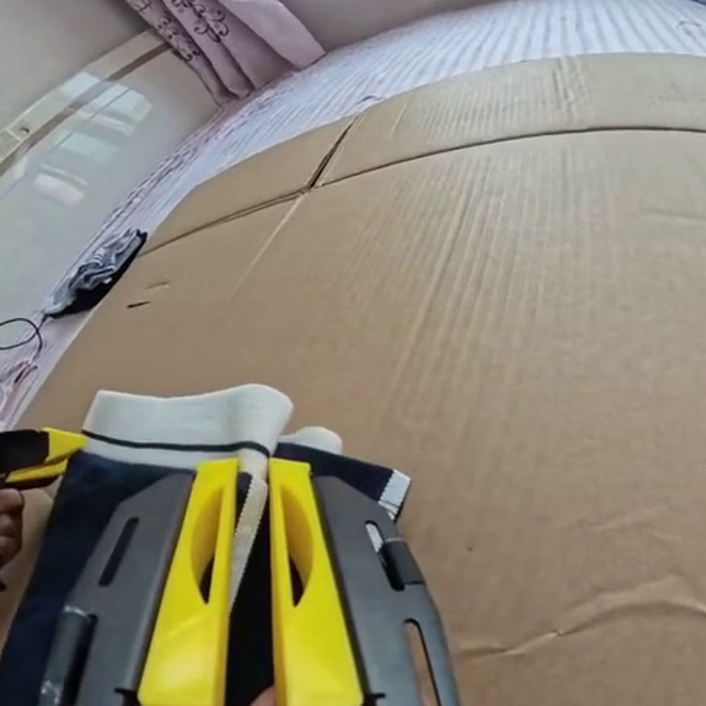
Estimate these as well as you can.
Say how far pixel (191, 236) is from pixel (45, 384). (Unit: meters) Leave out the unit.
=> 0.513
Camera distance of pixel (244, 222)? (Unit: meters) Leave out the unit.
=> 0.740
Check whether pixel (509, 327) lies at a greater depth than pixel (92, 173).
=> no
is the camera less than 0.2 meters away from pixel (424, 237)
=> no
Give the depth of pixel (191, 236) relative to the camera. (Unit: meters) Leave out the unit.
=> 0.885
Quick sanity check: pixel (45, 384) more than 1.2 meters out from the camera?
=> no
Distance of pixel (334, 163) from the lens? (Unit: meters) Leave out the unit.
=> 0.719
